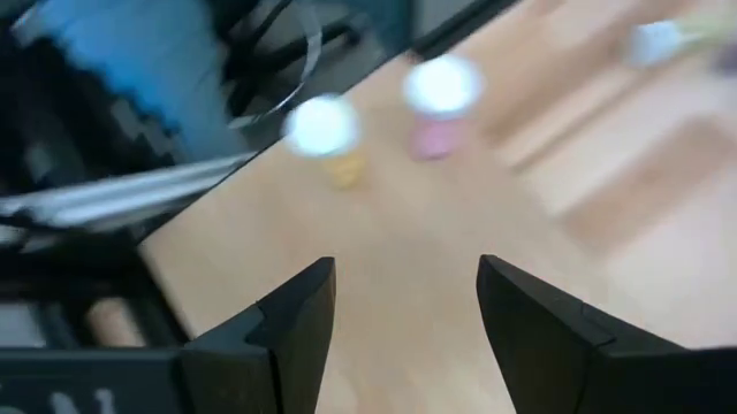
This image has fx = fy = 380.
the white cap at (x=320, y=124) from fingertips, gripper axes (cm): left: 3, up: 3, forward: 6
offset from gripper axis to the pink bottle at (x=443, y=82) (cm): right: 2, up: 5
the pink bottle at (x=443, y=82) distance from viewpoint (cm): 15
